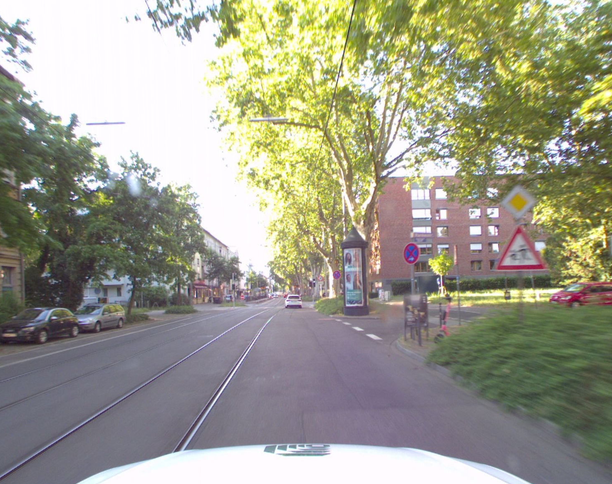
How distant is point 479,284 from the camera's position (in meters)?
62.0

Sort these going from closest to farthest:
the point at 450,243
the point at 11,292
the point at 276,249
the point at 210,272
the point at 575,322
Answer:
the point at 575,322, the point at 11,292, the point at 276,249, the point at 450,243, the point at 210,272

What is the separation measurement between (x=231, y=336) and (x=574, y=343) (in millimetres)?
11471

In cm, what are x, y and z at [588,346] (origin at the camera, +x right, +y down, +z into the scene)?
(312, 116, 449)

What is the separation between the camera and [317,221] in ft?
143

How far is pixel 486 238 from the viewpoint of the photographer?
234ft

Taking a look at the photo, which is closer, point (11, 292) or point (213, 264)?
point (11, 292)

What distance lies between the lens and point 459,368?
6592mm

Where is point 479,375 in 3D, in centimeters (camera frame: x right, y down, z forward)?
(250, 191, 575)

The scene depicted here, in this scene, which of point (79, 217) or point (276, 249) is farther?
point (276, 249)

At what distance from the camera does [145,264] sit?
2662 centimetres

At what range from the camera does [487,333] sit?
6.24 metres

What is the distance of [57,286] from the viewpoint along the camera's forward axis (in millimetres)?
29148

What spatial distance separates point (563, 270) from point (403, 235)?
25.3 m

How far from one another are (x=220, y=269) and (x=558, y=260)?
52.1 m

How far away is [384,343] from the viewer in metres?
11.3

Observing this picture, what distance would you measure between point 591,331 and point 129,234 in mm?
30262

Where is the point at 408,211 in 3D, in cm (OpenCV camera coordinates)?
(1733, -489, 7114)

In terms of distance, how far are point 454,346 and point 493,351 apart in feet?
5.28

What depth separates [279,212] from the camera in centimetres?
3144

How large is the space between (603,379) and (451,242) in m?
70.5

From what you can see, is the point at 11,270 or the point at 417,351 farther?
the point at 11,270

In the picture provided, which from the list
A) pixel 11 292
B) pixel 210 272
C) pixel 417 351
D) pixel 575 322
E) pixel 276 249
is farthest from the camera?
pixel 210 272
